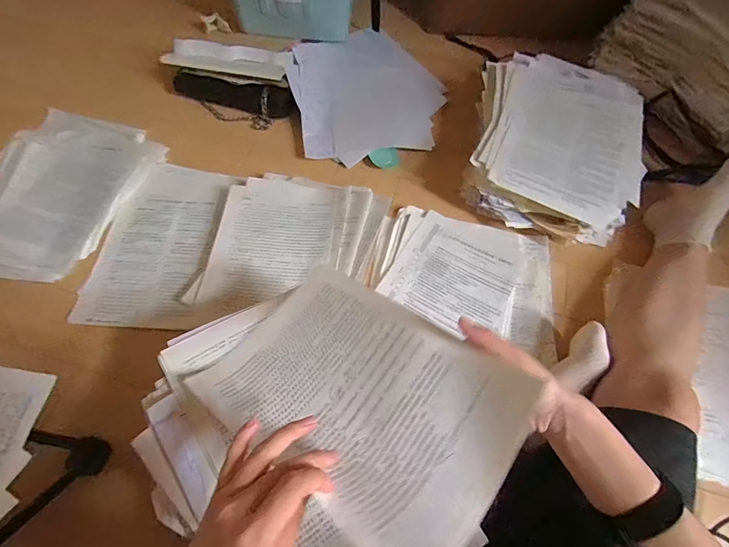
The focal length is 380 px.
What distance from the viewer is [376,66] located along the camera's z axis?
0.841m

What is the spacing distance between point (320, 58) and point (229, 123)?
24.0 centimetres

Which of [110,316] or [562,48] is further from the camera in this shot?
[562,48]

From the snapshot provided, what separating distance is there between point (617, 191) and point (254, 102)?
2.264 ft

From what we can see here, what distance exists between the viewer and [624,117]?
680 mm

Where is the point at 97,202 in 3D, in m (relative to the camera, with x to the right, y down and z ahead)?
(-0.472, -0.125, 0.665)

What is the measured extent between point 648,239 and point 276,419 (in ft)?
2.217

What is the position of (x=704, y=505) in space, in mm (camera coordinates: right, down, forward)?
(444, 303, 499)

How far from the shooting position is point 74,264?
2.031ft

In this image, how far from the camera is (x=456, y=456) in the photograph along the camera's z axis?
29.6cm

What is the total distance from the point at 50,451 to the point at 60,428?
2.9 cm

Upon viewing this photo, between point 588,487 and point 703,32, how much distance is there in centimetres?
83.4

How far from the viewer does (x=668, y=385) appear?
456mm

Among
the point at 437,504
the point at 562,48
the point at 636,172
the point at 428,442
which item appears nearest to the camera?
the point at 437,504

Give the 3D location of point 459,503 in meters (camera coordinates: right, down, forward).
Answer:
(0.069, 0.166, 0.274)

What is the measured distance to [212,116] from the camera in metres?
0.792

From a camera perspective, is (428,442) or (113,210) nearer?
(428,442)

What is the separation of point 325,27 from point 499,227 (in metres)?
0.605

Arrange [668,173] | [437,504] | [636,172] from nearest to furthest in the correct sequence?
[437,504] → [636,172] → [668,173]

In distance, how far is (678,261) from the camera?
0.584 metres

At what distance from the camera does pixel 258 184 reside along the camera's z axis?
2.208 ft

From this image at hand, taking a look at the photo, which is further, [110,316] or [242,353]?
[110,316]

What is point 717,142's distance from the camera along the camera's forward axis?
744 mm
